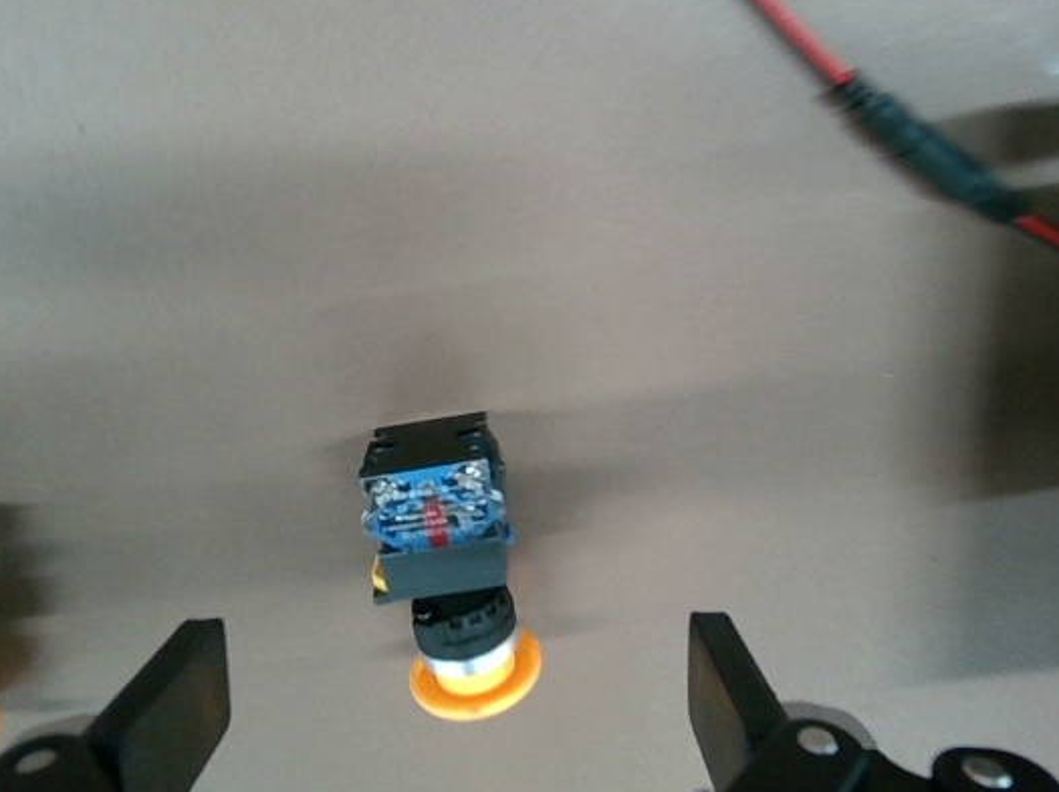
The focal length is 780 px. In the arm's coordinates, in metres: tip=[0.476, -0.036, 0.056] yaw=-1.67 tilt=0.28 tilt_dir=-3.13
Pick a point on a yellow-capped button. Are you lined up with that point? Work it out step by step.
Yellow-capped button: pixel (442, 541)
Spot straight below the gripper: (467, 522)
Offset right in the image ≈ -0.006 m
Offset up in the image ≈ -0.006 m
Image right, in the arm's axes = (cos(yaw), sin(yaw)) = (cos(-1.67), sin(-1.67)) = (-0.099, -0.995)
Image up, in the arm's axes = (-sin(yaw), cos(yaw)) = (0.995, -0.099)
Move = offset right · image right + offset up · image up = -0.006 · (-0.099, -0.995) + (-0.006) · (0.995, -0.099) = (-0.005, 0.007) m
Target = tip + move = (0.476, -0.036) + (-0.005, 0.007) = (0.471, -0.029) m
Length of the move = √((-0.005)² + 0.007²) = 0.009 m
Lined up (within 0.02 m)? 0.009 < 0.02, so yes
